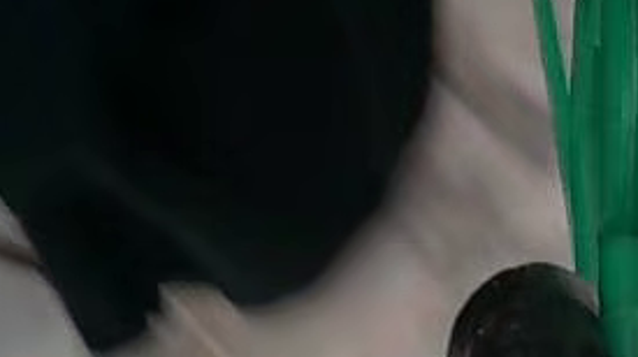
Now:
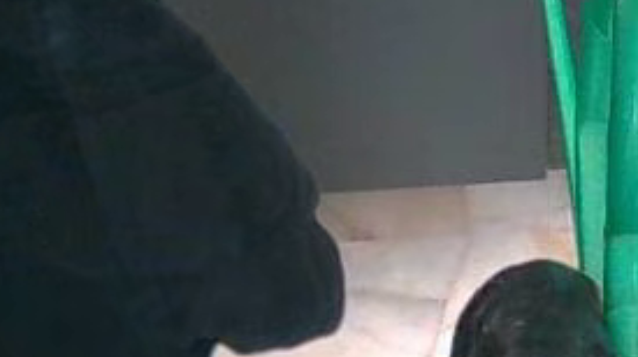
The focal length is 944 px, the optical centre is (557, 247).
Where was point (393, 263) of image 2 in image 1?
out of view
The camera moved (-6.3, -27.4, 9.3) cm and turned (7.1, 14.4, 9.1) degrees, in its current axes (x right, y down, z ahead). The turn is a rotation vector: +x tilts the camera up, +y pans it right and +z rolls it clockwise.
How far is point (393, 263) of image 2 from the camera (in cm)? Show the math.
Match in image 1: out of view, so can't triangulate
Depth by eye ≈ 105.1 cm
